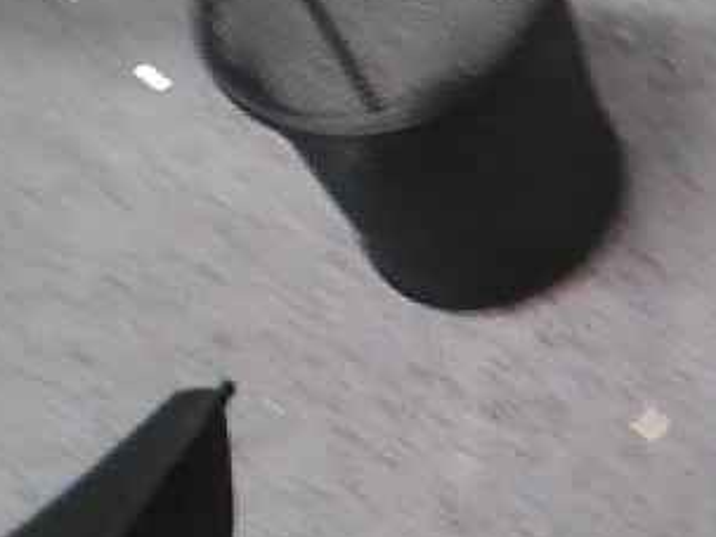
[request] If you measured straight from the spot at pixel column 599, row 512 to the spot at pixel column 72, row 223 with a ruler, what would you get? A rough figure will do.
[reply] 8 in
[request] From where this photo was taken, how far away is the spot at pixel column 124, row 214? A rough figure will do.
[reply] 15 in
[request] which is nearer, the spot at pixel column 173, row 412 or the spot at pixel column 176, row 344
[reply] The spot at pixel column 173, row 412
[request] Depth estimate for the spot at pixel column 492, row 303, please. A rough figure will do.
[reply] 13 in
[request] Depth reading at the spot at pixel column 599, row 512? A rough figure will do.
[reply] 11 in
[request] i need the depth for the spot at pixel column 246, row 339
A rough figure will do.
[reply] 14 in
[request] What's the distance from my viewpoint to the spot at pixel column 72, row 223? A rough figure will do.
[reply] 15 in
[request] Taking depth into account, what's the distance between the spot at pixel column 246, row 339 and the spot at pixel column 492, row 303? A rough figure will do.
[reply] 3 in
